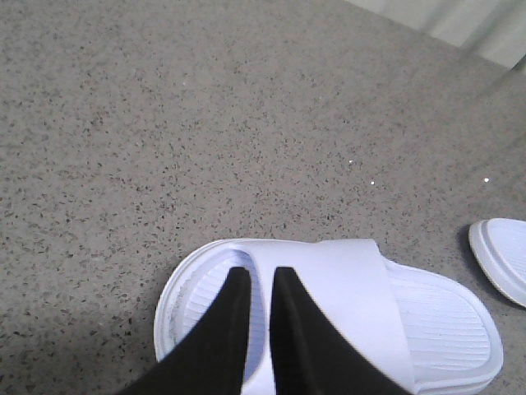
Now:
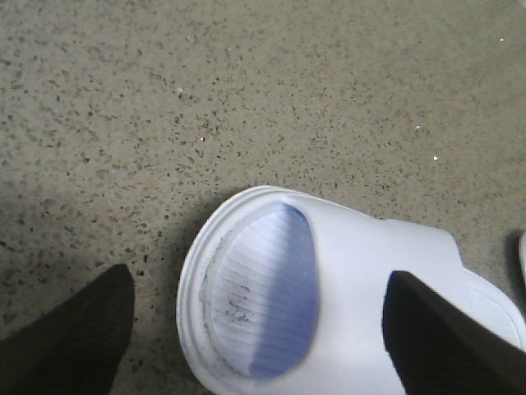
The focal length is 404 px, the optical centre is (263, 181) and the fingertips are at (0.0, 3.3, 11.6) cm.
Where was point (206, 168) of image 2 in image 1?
[168, 239]
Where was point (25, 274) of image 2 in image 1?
[37, 352]
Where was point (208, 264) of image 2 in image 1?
[172, 309]
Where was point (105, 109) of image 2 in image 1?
[79, 214]
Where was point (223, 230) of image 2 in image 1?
[182, 281]
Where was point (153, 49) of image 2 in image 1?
[110, 160]
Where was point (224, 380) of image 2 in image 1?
out of view
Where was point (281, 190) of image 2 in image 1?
[231, 240]
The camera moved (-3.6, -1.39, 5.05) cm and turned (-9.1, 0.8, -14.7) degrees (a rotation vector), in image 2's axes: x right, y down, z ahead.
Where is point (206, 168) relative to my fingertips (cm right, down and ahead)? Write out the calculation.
Same point in image 1: (168, 239)
Lens distortion: small
Without the rotation = (168, 239) rotated by (9.1, -0.8, 14.7) degrees = (159, 149)
Disparity in x = 159 - 206 = -47 px
Pixels from centre = 159 - 263 = -104 px
Depth = (focal length * move right - pixels from centre * move ahead) / disparity = (404 * (-3.6) - (-104) * 5.05) / (-47) = (-1454.4 - (-525.2)) / (-47) = -929.2 / (-47) = 19.8 cm
Right of the camera = (x - centre x) * depth / focal length = (206 - 263) * 19.8 / 404 = -2.8 cm
Down from the camera = (y - centre y) * depth / focal length = (168 - 181) * 19.8 / 404 = -0.6 cm
Offset = (right, down, depth) - fingertips = (-2.8, -0.6, 19.8) - (0.0, 3.3, 11.6) = (-2.8, -3.9, 8.2) cm
Would closing now pinch that exact spot? no
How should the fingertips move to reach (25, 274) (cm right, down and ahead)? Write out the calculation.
Same point in image 1: (37, 352)
Lens distortion: small
Without the rotation = (37, 352) rotated by (9.1, -0.8, 14.7) degrees = (12, 222)
Disparity in y = 222 - 274 = -52 px
Pixels from centre = 222 - 181 = 41 px
Depth = (focal length * move down - pixels from centre * move ahead) / disparity = (404 * (-1.39) - 41 * 5.05) / (-52) = (-561.56 - 207.05) / (-52) = -768.61 / (-52) = 14.8 cm
Right of the camera = (x - centre x) * depth / focal length = (25 - 263) * 14.8 / 404 = -8.7 cm
Down from the camera = (y - centre y) * depth / focal length = (274 - 181) * 14.8 / 404 = 3.4 cm
Offset = (right, down, depth) - fingertips = (-8.7, 3.4, 14.8) - (0.0, 3.3, 11.6) = (-8.7, 0.1, 3.2) cm
Would closing now pinch that exact spot? no
